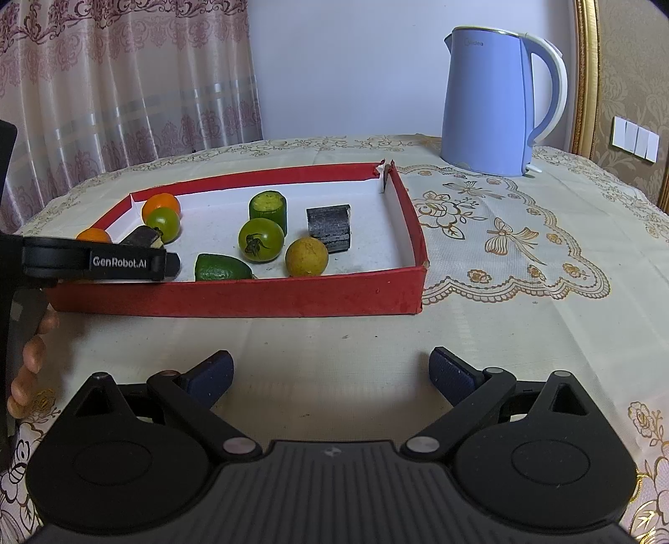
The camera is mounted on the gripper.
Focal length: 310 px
I need to know which is nearer the camera, the surface at (280, 298) or the blue electric kettle located at (489, 105). Tell me briefly.

The surface at (280, 298), by the look of it.

How far is the surface at (184, 362) from where the picture was taken? No need to be exact. Tell me briefly.

Approximately 163mm.

Tell me the distance from the camera to the surface at (323, 300). No need to be exact. Tell me briefly.

177mm, roughly.

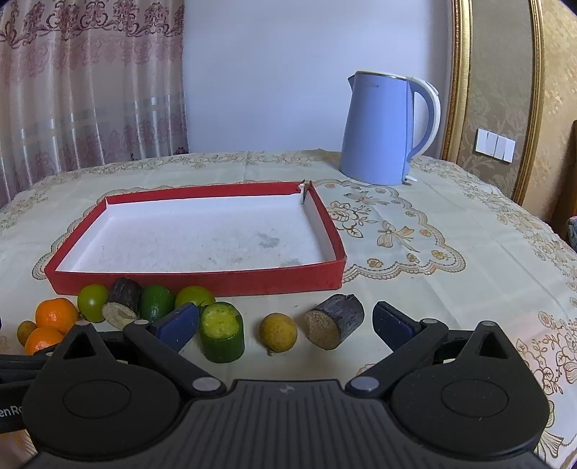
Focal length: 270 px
I need to know which is nearer the camera, the yellow fruit located at (278, 331) or the red tray located at (198, 280). Tell me briefly.

The yellow fruit, by the look of it.

How far is the surface at (400, 329) from where the picture was taken? No need to be exact. Tell me briefly.

Approximately 100mm.

Tell me the distance from the camera to the blue kettle located at (382, 130). No need to be exact. Tell me briefly.

468mm, roughly.

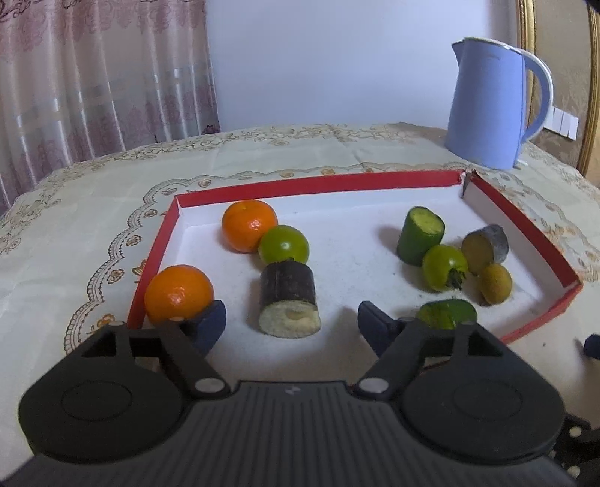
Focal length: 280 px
I need to know which is nearer the camera, the surface at (497, 206) or the green fruit located at (448, 314). Reply in plain English.

The green fruit located at (448, 314), by the look of it.

How far is the small yellow-brown round fruit located at (495, 283) from where the picture was taken? No need to be exact. Tell me briefly.

Approximately 155mm.

Tell me the distance from the camera to the patterned curtain located at (94, 75). No need to be exact. Tell me briefly.

585mm, roughly.

